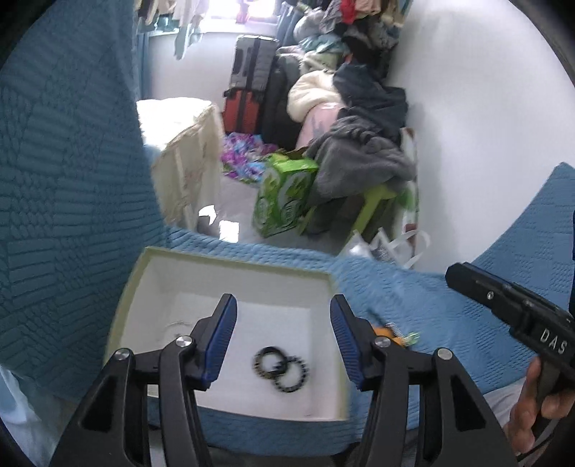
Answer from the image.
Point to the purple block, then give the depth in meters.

There isn't a purple block in this view.

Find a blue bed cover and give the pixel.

[413, 302]

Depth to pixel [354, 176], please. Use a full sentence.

The distance from the camera to pixel [354, 176] is 0.674 metres.

